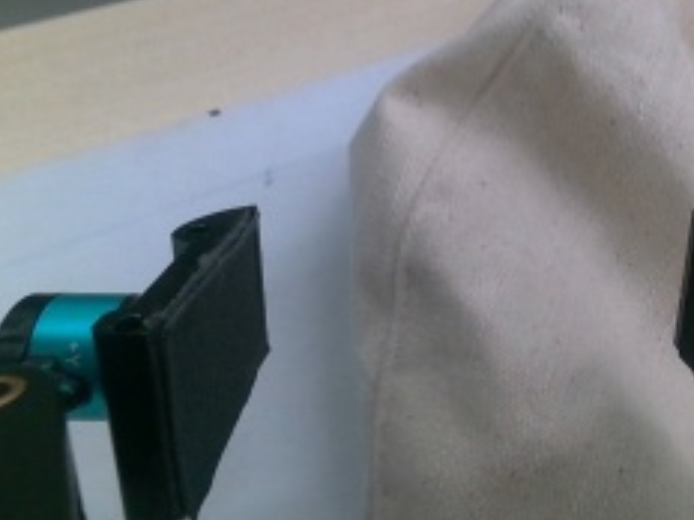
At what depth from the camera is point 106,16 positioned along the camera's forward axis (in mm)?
231

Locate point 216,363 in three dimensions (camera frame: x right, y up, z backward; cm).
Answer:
(-1.7, -1.3, -8.7)

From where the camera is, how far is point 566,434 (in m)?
0.10

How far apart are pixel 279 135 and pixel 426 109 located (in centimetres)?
6.3

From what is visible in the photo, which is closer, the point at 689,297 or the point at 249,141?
the point at 689,297

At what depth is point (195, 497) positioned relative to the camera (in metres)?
0.08

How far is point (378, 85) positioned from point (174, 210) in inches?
2.80

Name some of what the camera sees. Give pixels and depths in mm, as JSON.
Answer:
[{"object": "hat", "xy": [674, 88], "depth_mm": 127}]

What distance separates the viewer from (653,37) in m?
0.13

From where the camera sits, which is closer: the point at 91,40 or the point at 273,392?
the point at 273,392

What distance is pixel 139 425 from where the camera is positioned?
0.07 meters

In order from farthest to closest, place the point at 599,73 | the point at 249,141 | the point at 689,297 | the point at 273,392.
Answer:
1. the point at 249,141
2. the point at 273,392
3. the point at 599,73
4. the point at 689,297

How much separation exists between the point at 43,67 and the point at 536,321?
0.606ft

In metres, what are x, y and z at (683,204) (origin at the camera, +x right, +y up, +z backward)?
(0.068, 0.011, -0.124)

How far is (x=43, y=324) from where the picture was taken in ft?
0.27

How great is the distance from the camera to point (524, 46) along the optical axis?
0.13m

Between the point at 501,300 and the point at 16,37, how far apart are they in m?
0.20

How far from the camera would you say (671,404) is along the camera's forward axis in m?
0.09
